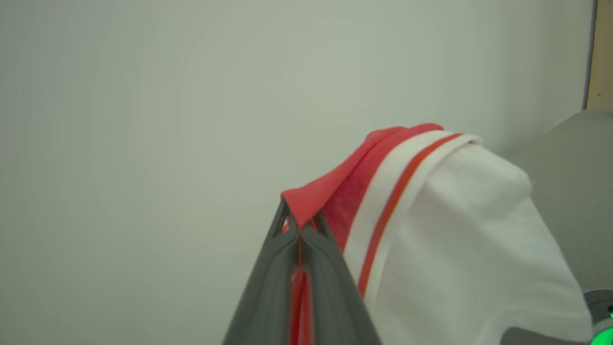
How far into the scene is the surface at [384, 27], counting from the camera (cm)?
The depth is 74.1 centimetres.
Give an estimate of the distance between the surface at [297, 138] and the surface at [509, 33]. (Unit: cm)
Around 101.1 centimetres.
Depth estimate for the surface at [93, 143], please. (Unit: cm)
The depth is 51.0 centimetres.
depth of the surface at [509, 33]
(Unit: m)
It's 0.992 metres away.
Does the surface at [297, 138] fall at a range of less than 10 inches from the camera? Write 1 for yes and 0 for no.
0
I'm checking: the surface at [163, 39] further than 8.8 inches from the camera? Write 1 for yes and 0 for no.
1
